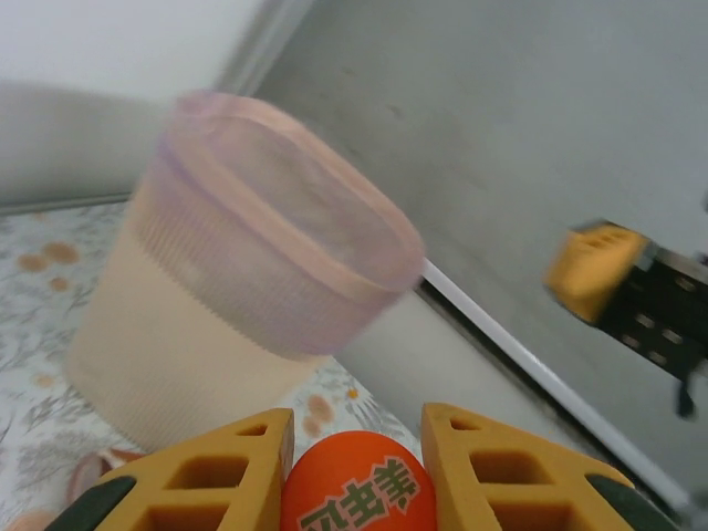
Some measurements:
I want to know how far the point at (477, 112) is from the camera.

27.1 in

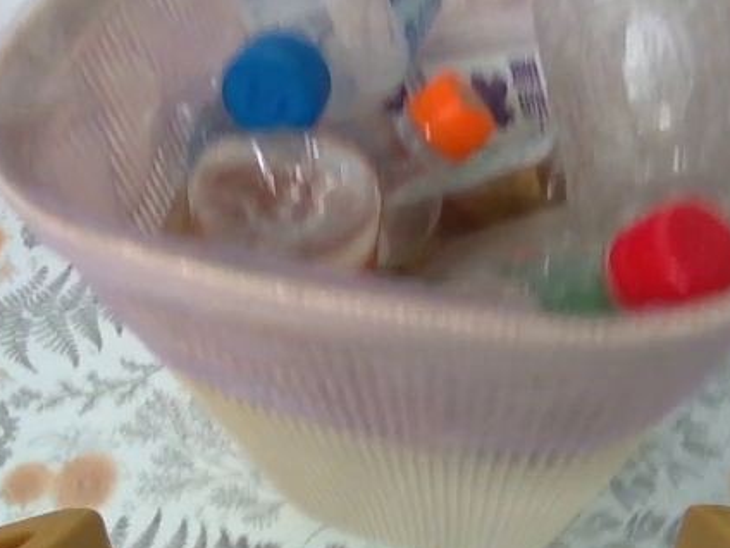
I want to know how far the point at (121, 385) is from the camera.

19.1 in

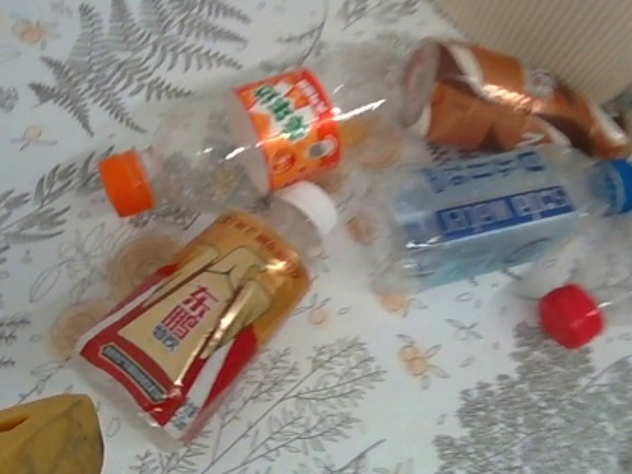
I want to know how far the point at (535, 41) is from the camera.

14.2 in

